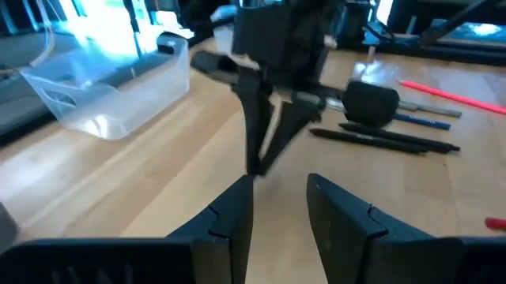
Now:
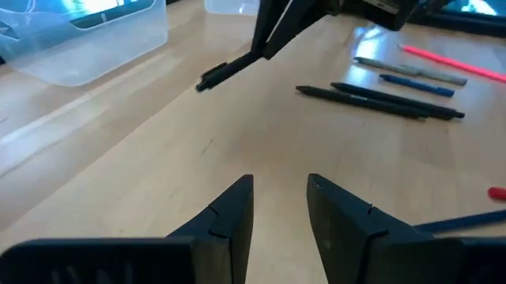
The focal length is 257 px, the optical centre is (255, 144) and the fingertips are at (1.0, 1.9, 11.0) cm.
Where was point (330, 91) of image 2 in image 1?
[339, 132]
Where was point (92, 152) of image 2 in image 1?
[141, 200]
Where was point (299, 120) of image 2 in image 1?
[313, 162]
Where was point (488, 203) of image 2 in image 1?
[485, 232]
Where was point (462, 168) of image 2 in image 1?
[461, 200]
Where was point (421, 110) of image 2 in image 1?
[421, 145]
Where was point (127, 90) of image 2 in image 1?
[162, 139]
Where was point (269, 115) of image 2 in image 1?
[286, 159]
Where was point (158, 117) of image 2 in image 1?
[192, 164]
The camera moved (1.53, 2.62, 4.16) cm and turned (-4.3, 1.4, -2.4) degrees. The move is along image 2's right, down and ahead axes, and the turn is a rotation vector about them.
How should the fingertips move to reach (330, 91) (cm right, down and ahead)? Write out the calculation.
Match in image 1: (339, 132)
Lens distortion: small
Corrected for the turn = (339, 132) rotated by (4.3, -1.4, 2.4) degrees = (333, 116)
Parallax in y = 116 - 91 = 25 px
Pixels from centre = 116 - 144 = -28 px
Depth = (focal length * move down - pixels from centre * move ahead) / parallax = (257 * 2.62 - (-28) * 4.16) / 25 = (673.34 - (-116.48)) / 25 = 789.82 / 25 = 31.6 cm
Right of the camera = (x - centre x) * depth / focal length = (330 - 255) * 31.6 / 257 = 9.2 cm
Down from the camera = (y - centre y) * depth / focal length = (91 - 144) * 31.6 / 257 = -6.5 cm
Offset = (right, down, depth) - fingertips = (9.2, -6.5, 31.6) - (1.0, 1.9, 11.0) = (8.2, -8.4, 20.6) cm
Between the fingers? no
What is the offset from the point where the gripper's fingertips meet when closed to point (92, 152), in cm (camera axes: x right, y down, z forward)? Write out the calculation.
Match in image 1: (141, 200)
Lens distortion: small
Corrected for the turn = (141, 200) rotated by (4.3, -1.4, 2.4) degrees = (133, 176)
Parallax in x = 133 - 92 = 41 px
Pixels from centre = 133 - 255 = -122 px
Depth = (focal length * move right - pixels from centre * move ahead) / parallax = (257 * 1.53 - (-122) * 4.16) / 41 = (393.21 - (-507.52)) / 41 = 900.73 / 41 = 22.0 cm
Right of the camera = (x - centre x) * depth / focal length = (92 - 255) * 22.0 / 257 = -14.0 cm
Down from the camera = (y - centre y) * depth / focal length = (152 - 144) * 22.0 / 257 = 0.7 cm
Offset = (right, down, depth) - fingertips = (-14.0, 0.7, 22.0) - (1.0, 1.9, 11.0) = (-15.0, -1.2, 11.0) cm
Between the fingers? no
